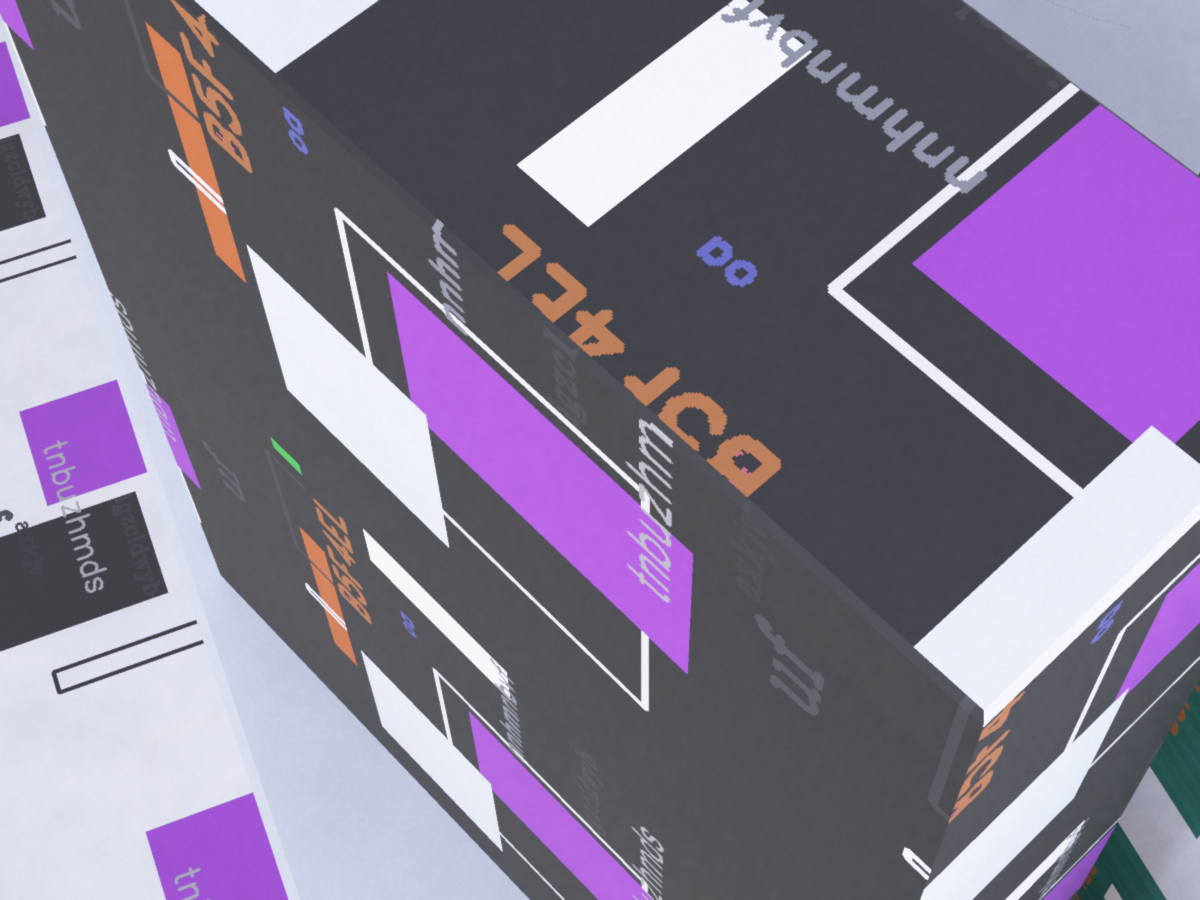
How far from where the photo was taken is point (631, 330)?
0.196m

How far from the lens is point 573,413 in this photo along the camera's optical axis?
0.205 meters

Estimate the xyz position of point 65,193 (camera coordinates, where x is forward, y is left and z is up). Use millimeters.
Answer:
(462, 114, 55)

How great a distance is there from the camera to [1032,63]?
210 millimetres

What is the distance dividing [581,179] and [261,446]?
12.5cm

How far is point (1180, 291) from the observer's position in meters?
0.197

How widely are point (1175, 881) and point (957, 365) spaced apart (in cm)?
14.3

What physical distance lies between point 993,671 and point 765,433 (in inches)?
1.14

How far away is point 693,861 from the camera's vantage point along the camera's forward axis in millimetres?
278

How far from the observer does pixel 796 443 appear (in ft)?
0.622

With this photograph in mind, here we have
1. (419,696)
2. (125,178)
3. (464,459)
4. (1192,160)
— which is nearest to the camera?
(464,459)

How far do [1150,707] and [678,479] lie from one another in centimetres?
8.3

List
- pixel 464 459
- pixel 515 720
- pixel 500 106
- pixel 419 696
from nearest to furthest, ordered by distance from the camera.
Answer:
pixel 500 106 < pixel 464 459 < pixel 515 720 < pixel 419 696

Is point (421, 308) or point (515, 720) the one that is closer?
point (421, 308)

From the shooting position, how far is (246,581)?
1.308 ft

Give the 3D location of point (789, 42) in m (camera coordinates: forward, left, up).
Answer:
(0.212, -0.019, 0.040)

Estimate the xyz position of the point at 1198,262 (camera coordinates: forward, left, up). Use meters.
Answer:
(0.198, -0.055, 0.017)

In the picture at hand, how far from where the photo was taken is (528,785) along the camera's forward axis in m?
0.325

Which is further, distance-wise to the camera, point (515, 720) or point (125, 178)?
point (515, 720)

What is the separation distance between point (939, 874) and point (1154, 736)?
6.8cm

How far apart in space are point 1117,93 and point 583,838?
9.18 inches

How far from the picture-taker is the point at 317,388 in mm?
272
